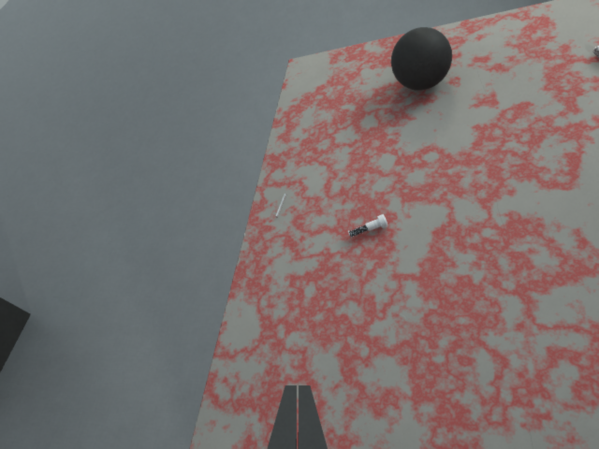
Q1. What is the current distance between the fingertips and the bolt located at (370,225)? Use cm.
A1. 31.9 centimeters.

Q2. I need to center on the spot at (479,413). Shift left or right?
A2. Right.

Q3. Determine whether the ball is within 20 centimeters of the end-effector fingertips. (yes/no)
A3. No.

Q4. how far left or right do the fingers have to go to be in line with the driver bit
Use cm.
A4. 1.9 centimeters to the left.

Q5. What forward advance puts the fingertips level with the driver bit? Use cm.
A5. 35.8 centimeters.

